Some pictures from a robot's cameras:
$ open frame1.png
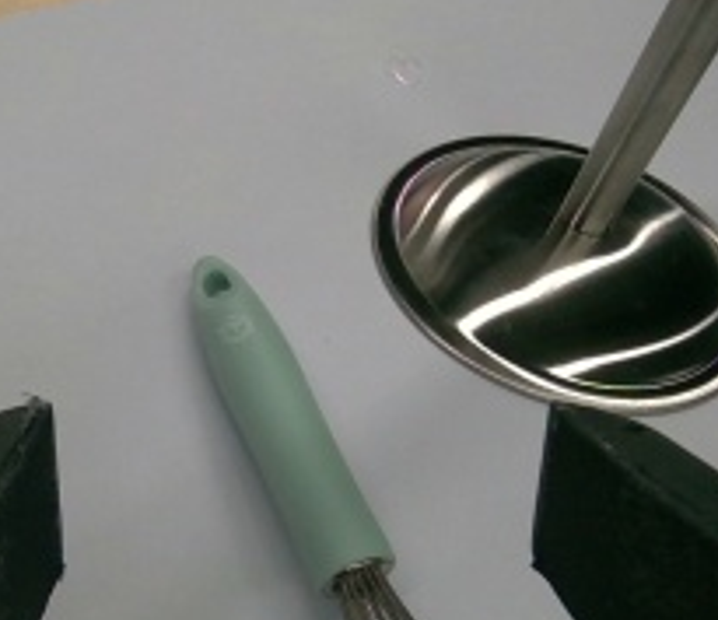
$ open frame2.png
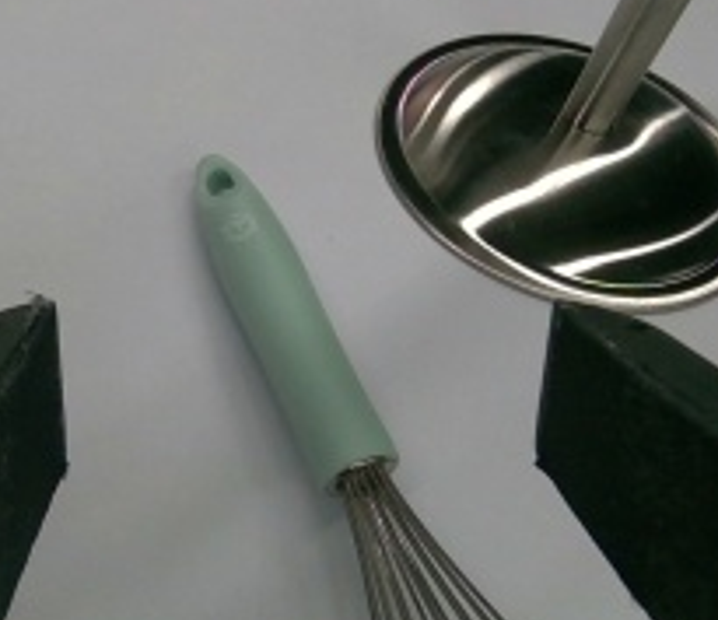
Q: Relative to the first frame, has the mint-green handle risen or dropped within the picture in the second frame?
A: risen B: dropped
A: A: risen
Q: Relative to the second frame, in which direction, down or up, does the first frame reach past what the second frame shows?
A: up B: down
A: A: up
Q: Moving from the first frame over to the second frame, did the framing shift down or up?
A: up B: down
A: B: down
